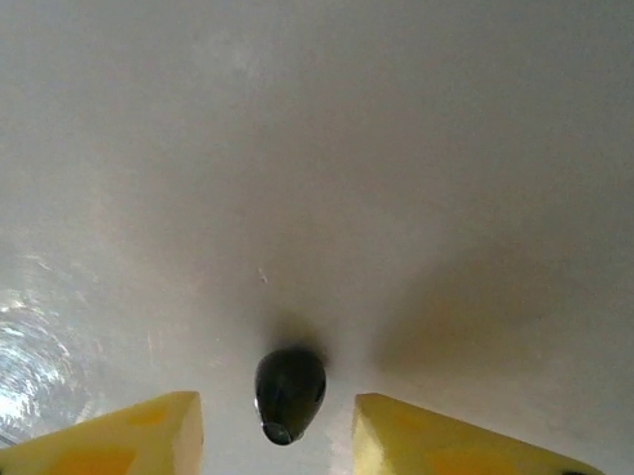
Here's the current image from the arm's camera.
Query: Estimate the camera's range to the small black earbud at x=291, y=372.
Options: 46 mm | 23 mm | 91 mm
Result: 91 mm
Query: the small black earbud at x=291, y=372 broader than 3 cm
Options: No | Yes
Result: No
